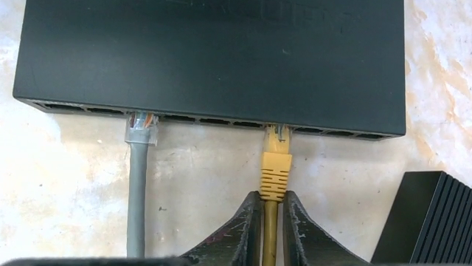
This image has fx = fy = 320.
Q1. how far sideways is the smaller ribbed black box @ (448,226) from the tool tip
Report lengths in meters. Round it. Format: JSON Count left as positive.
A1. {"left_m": -0.08}

